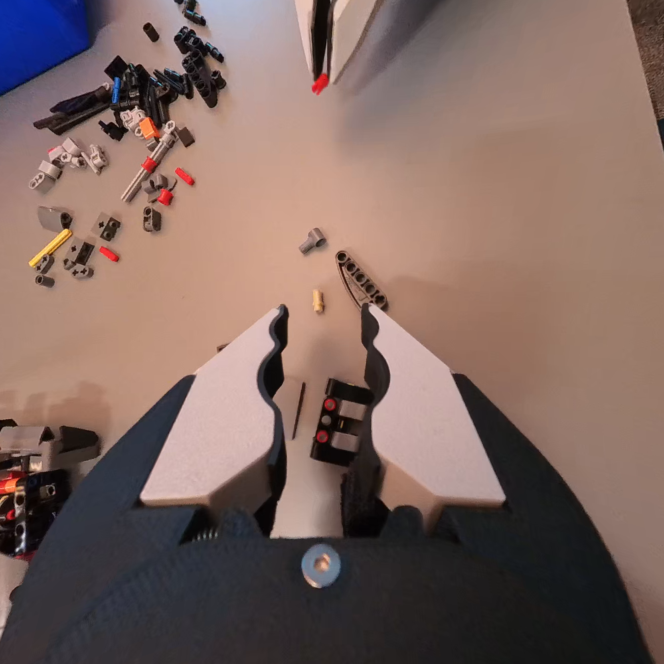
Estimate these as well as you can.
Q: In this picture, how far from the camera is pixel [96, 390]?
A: 8.1 inches
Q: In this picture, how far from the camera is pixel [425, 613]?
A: 1.7 inches
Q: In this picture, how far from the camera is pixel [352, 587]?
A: 1.8 inches
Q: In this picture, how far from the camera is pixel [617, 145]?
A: 6.4 inches
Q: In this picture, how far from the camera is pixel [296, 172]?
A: 7.8 inches
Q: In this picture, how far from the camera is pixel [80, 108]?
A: 9.4 inches
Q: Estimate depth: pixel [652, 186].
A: 6.1 inches
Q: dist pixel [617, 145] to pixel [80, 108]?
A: 13.4 inches
